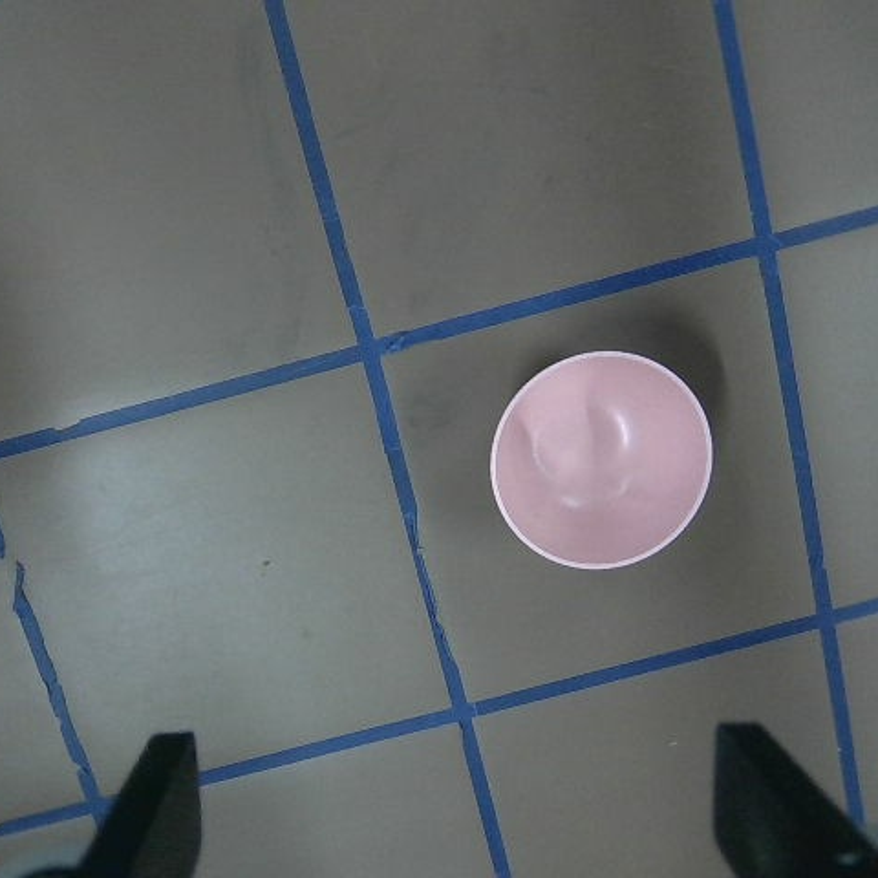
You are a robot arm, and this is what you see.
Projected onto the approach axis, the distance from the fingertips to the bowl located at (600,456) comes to 35cm.
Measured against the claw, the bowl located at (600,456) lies right.
